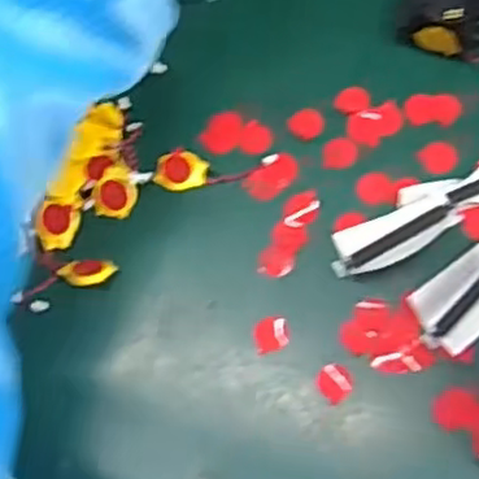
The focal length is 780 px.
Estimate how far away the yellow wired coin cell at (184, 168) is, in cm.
39.1
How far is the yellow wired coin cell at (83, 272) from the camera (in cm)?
36.8
